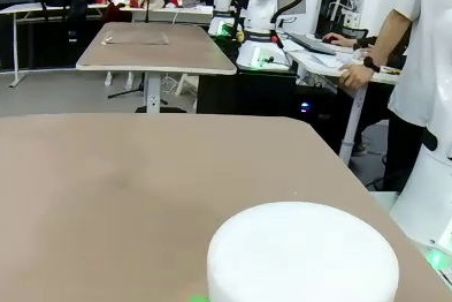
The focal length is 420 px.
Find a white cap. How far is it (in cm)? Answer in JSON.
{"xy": [304, 276], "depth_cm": 10.6}
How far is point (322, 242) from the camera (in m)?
0.118
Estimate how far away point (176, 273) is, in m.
0.347
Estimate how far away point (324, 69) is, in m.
1.599
